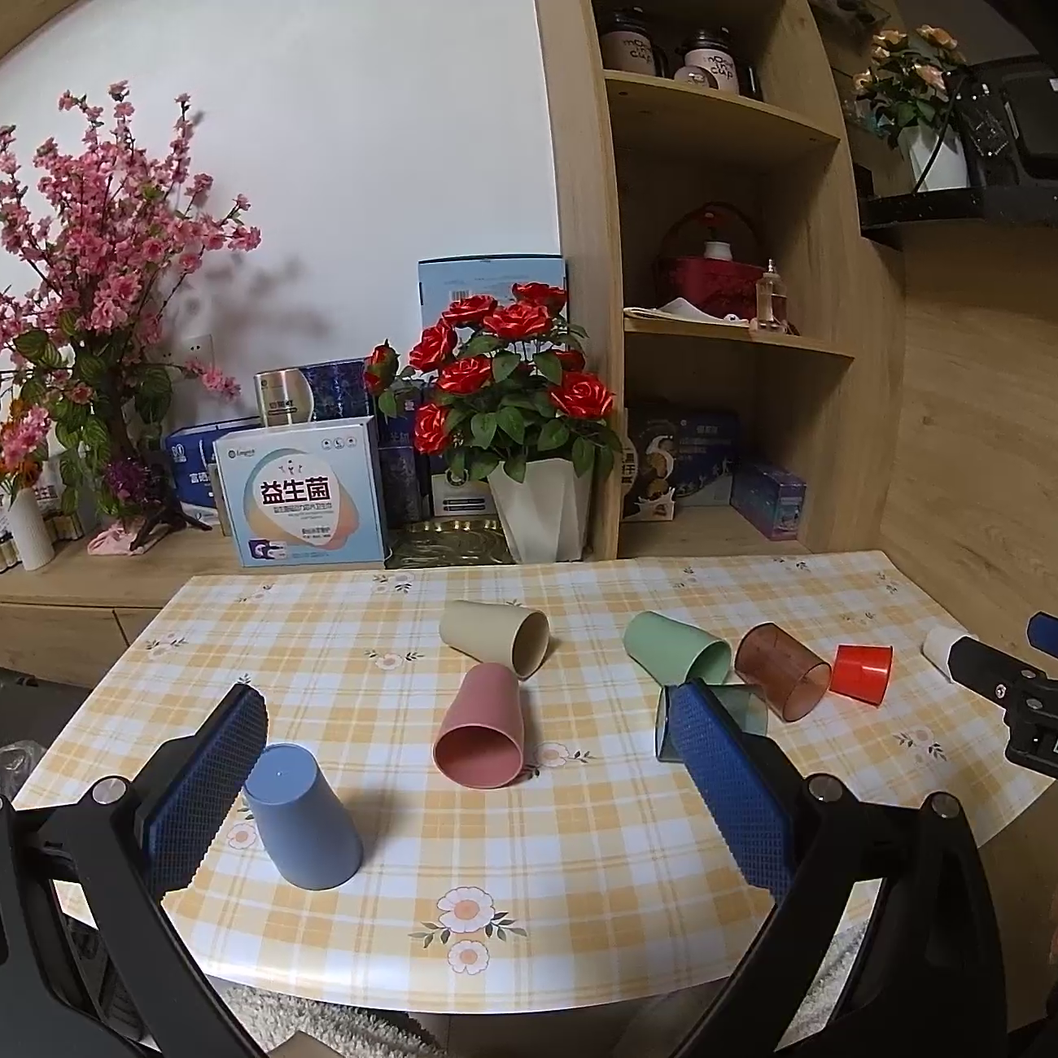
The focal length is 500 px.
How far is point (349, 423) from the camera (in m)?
0.75
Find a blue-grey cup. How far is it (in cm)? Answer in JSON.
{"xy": [308, 832], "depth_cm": 26.7}
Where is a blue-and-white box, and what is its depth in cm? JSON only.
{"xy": [303, 490], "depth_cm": 78.5}
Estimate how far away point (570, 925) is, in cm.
25.7
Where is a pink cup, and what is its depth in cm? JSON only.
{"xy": [489, 751], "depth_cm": 40.6}
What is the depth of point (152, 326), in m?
0.80
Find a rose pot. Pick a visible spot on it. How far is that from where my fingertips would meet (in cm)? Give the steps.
Where the fingertips would meet: at (464, 671), depth ≈ 13.1 cm
Rose pot: at (543, 512), depth ≈ 71.5 cm
Ahead = object depth − fingertip depth = 71.5 − 13.1 = 58.4 cm
Right of the fingertips ≈ 11.2 cm
Down from the fingertips ≈ -7.6 cm
Distance = √(ahead² + right² + down²) = √(58.4² + 11.2² + (-7.6)²) = 59.9 cm
